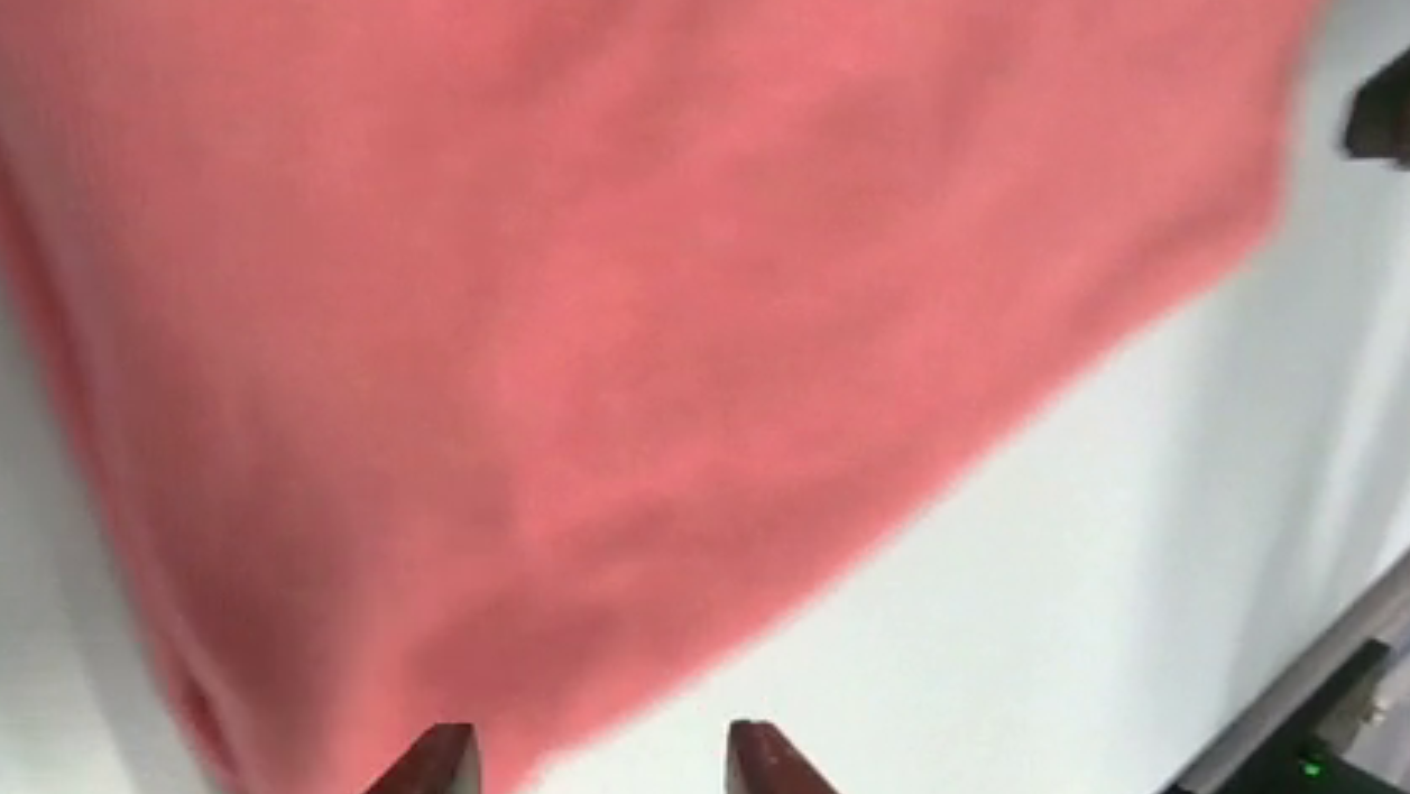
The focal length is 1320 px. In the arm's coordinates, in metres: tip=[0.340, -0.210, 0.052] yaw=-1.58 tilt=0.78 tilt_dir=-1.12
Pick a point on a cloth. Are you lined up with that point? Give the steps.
Cloth: at (543, 203)
Going straight down, the gripper lands at: (448, 636)
Offset right in the image ≈ 0.016 m
Offset up in the image ≈ 0.052 m
Image right, in the arm's axes = (cos(yaw), sin(yaw)) = (cos(-1.58), sin(-1.58)) = (-0.009, -1.000)
Image up, in the arm's axes = (-sin(yaw), cos(yaw)) = (1.000, -0.009)
Move = offset right · image right + offset up · image up = 0.016 · (-0.009, -1.000) + 0.052 · (1.000, -0.009) = (0.052, -0.016) m
New position = tip + move = (0.340, -0.210) + (0.052, -0.016) = (0.392, -0.226) m
Length of the move = √(0.052² + (-0.016)²) = 0.054 m
Lined up (within 0.02 m)? 0.054 ≥ 0.02, so no
